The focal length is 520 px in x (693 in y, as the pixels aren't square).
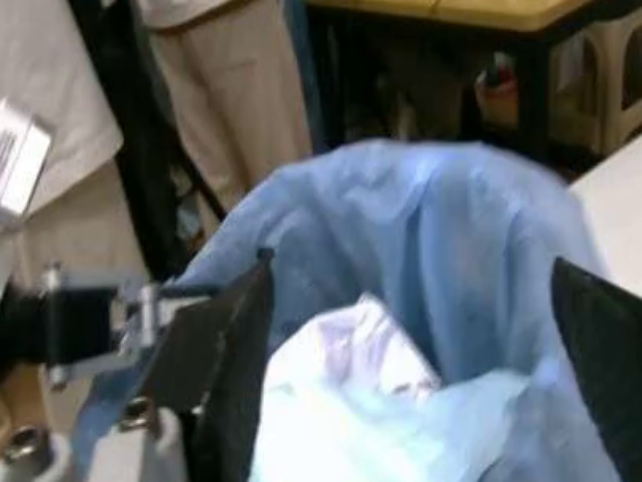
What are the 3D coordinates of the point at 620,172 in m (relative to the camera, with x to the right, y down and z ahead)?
(0.318, -0.055, 0.523)

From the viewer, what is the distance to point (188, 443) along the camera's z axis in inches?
3.38

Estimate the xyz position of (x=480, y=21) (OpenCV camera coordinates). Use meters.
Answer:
(0.368, -0.376, 1.177)

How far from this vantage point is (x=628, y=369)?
9.6cm

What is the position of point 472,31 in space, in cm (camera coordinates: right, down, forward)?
(36.1, -37.1, 121.4)

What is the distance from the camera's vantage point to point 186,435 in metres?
0.086

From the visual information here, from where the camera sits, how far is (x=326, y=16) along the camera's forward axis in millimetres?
1771

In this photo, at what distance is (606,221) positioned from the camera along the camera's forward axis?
1.552ft

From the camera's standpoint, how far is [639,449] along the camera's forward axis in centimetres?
9.2

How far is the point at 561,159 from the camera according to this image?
2064 mm

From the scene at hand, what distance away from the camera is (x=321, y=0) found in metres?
1.742

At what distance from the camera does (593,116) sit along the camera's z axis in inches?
80.33
